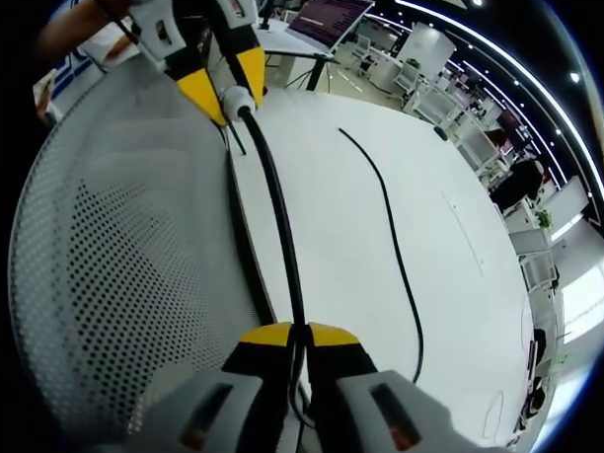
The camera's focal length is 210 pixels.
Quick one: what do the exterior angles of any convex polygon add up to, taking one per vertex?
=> They always add up to 360 degrees.
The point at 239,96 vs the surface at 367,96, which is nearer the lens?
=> The point at 239,96, by the look of it.
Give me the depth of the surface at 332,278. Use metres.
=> Depth: 0.29 metres.
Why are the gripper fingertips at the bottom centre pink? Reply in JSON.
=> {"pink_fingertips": false, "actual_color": "yellow and black"}
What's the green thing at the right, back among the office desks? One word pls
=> Plant
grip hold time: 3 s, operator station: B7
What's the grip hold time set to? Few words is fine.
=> 3 s
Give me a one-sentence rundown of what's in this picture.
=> Two grippers with yellow-and-black fingertips hold a black cable near the edge of a white table, with a perforated grey bin on the left and a bright office behind.
